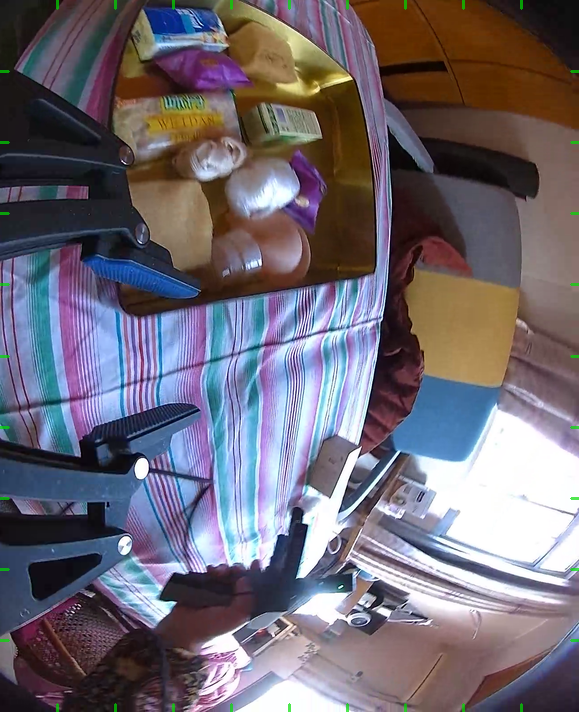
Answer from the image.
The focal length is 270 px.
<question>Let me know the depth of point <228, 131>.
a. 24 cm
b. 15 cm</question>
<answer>b.</answer>
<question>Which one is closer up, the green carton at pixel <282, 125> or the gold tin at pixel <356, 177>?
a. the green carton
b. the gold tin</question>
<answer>a.</answer>
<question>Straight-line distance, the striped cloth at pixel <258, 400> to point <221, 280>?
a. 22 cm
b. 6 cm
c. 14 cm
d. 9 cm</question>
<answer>c.</answer>
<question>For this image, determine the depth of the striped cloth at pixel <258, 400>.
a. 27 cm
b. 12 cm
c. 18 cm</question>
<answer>a.</answer>
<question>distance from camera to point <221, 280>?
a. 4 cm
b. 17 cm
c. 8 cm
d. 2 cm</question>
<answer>b.</answer>
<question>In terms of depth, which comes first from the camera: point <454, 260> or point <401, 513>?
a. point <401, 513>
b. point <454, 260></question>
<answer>b.</answer>
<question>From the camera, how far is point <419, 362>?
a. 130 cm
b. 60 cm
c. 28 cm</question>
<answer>b.</answer>
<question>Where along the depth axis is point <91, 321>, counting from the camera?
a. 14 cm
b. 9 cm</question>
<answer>a.</answer>
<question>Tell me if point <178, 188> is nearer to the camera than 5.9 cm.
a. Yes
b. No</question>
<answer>b.</answer>
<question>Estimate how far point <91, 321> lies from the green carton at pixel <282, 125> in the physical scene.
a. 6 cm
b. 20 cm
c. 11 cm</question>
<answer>b.</answer>
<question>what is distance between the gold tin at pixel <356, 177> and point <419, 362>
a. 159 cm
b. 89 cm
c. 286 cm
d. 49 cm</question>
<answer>d.</answer>
